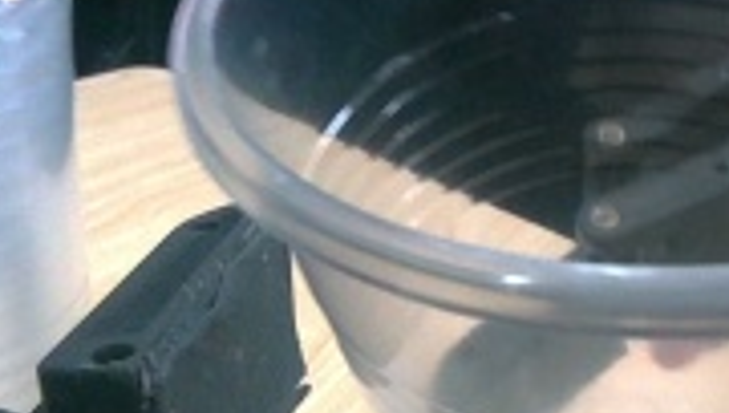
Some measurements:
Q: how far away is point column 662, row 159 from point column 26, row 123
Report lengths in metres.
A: roughly 0.096 m
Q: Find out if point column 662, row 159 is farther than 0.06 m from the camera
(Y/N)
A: Y
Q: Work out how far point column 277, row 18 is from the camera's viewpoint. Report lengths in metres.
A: roughly 0.095 m
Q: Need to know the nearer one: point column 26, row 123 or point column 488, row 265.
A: point column 488, row 265
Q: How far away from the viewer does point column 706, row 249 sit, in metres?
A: roughly 0.139 m
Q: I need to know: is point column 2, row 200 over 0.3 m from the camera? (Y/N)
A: N
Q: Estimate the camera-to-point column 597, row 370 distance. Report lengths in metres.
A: roughly 0.063 m
